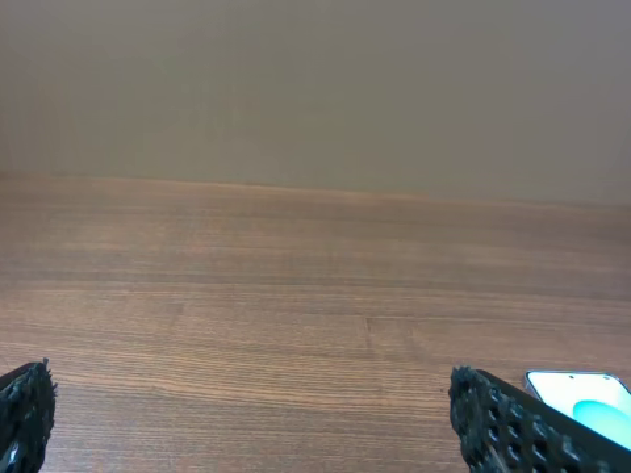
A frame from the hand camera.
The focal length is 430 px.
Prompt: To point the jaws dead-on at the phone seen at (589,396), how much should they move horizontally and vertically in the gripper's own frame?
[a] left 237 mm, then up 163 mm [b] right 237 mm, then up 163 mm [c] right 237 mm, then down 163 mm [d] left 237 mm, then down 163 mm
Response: [c] right 237 mm, then down 163 mm

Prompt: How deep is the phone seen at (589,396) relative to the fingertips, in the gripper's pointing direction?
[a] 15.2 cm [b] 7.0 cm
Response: [a] 15.2 cm

